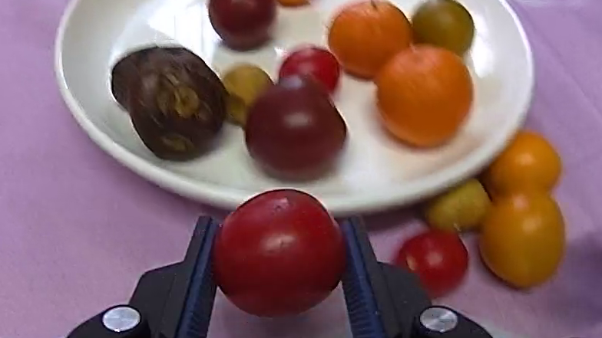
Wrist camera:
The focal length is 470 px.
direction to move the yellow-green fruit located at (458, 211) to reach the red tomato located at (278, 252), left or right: left
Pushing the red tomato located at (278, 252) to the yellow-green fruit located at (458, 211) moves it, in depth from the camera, farther
